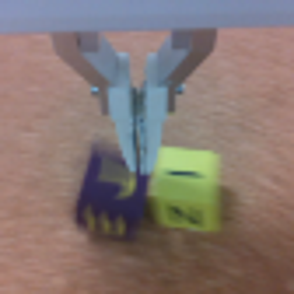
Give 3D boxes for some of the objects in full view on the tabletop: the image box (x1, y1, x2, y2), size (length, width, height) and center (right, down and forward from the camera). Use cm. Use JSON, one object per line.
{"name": "yellow cube", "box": [147, 147, 220, 231], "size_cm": [5.1, 4.0, 3.9], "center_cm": [2.4, 2.0, 22.3]}

